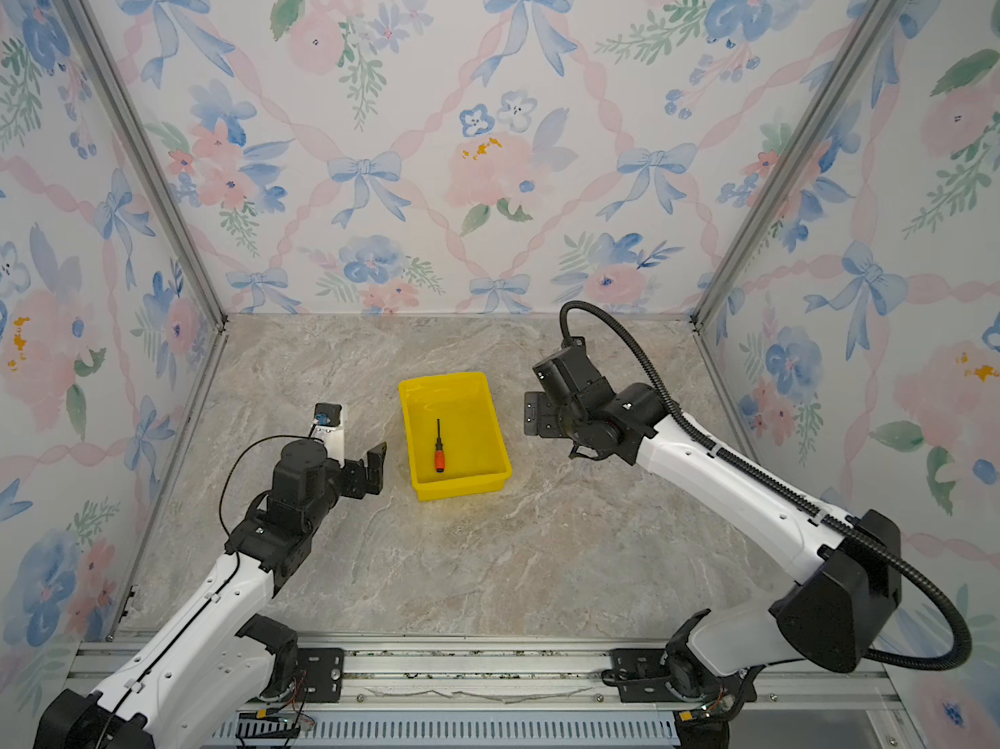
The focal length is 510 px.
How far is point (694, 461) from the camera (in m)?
0.50
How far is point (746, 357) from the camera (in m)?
1.09
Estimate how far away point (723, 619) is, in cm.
59.8
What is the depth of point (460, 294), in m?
1.22
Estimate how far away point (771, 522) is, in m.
0.45
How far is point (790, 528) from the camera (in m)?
0.45
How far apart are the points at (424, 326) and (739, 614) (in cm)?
82.8
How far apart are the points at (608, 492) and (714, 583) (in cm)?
21.5
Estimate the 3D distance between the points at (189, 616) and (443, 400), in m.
0.68
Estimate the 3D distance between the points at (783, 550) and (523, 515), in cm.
50.2
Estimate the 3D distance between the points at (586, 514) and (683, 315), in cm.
62.5
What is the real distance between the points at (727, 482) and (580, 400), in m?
0.17
